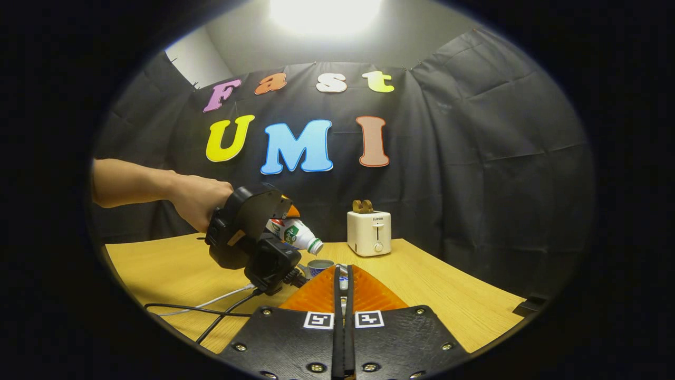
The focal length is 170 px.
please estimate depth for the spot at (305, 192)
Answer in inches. 30.4 inches, roughly.
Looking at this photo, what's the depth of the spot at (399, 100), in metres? Depth: 0.832 metres.
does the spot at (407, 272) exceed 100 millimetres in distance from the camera yep
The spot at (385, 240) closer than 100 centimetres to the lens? yep
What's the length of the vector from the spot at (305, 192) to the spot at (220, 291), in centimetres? Roughly 60.4 centimetres in a straight line.
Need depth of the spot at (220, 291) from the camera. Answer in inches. Looks like 9.1 inches.
